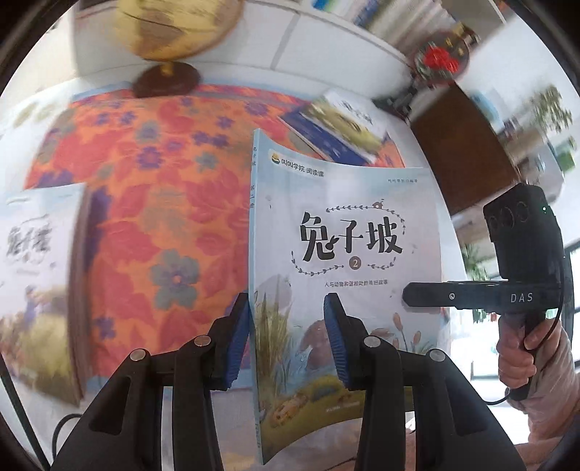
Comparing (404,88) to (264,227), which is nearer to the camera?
(264,227)

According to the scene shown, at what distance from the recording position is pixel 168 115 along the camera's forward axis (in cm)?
25.6

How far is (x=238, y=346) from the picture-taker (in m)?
0.087

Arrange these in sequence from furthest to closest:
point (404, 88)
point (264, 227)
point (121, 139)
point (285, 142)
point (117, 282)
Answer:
point (404, 88)
point (285, 142)
point (121, 139)
point (117, 282)
point (264, 227)

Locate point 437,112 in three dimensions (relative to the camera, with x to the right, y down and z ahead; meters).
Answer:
(0.479, -0.413, 0.499)

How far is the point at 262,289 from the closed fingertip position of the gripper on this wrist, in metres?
0.017

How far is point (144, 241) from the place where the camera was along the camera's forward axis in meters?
0.203

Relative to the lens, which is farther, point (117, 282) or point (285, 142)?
point (285, 142)

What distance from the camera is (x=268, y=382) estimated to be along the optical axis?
12.2cm

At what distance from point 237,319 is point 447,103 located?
79.5 centimetres

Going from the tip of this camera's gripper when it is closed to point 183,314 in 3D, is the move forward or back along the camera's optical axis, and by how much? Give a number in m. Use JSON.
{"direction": "forward", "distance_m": 0.067}

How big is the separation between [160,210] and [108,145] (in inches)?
5.61

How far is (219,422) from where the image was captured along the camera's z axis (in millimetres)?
170

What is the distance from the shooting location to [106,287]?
17.1 cm

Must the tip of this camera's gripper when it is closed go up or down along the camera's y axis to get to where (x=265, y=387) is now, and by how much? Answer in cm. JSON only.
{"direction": "down", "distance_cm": 5.8}

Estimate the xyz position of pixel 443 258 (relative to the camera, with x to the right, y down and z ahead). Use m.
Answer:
(0.342, 0.035, 0.401)

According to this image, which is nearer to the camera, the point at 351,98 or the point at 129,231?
the point at 129,231

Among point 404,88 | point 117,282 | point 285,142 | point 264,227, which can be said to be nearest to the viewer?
point 264,227

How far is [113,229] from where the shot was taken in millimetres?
190

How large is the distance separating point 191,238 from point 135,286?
0.265 ft

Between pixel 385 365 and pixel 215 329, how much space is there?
2.75 inches

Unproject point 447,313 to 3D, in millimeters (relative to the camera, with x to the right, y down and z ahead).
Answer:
(323, 144, 347)

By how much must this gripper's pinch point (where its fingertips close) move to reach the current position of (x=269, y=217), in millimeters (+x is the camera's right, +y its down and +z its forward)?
(-12, -51, 17)

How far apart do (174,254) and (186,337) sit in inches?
3.40

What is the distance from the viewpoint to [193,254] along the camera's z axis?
0.221 metres

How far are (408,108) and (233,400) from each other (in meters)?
0.808

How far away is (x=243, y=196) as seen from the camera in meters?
0.264
